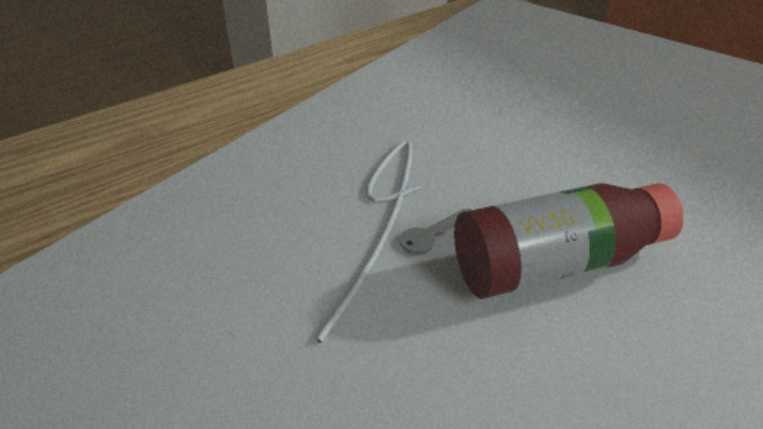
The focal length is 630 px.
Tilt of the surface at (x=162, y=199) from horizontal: 0°
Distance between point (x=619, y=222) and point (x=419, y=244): 0.10 m
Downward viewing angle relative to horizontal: 40°
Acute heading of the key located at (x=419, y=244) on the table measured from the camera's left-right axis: 47°
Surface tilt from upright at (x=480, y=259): 0°
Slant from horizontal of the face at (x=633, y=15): 90°
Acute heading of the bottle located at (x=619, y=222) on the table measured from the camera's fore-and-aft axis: 72°
